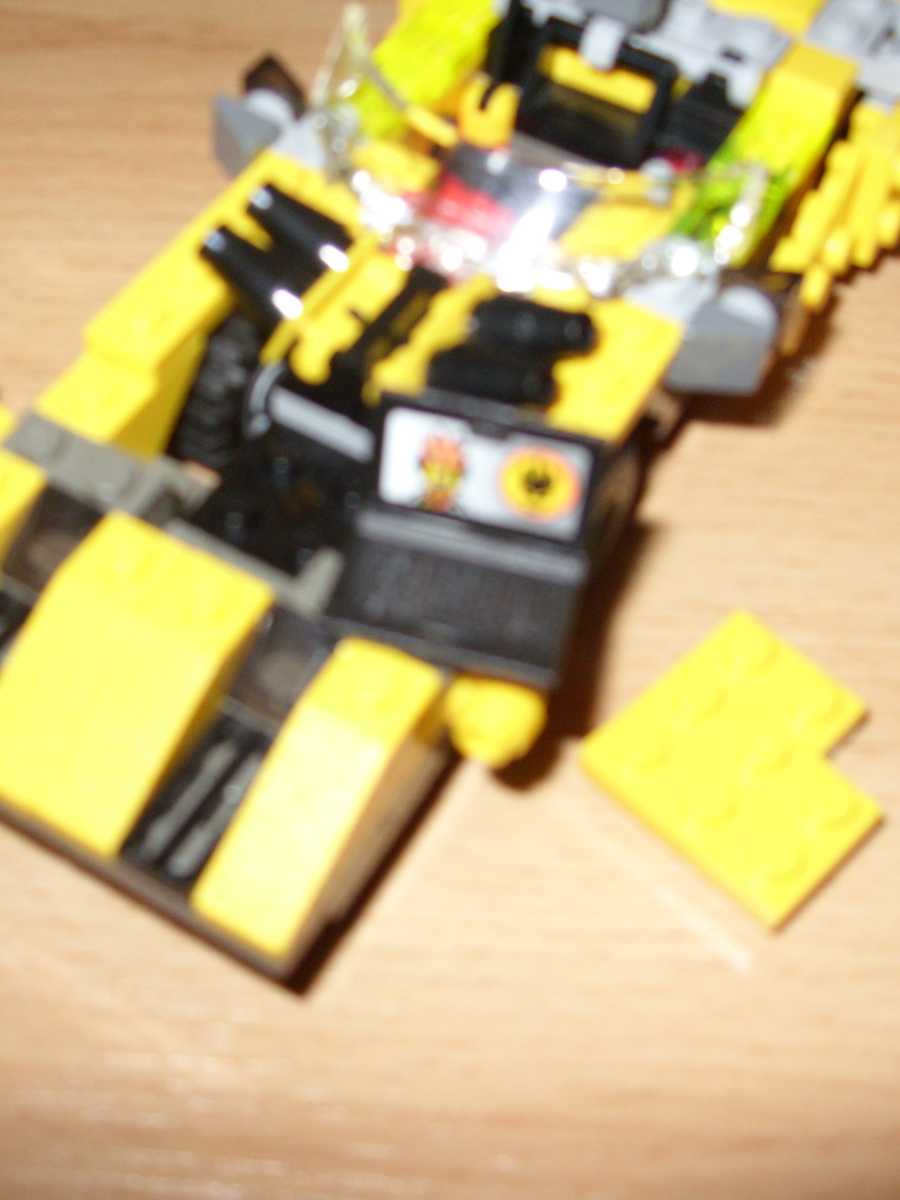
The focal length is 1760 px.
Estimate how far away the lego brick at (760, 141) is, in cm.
17.8
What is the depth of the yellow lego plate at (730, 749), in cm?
17.2
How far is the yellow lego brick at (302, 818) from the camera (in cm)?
14.0
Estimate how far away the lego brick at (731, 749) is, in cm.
17.2
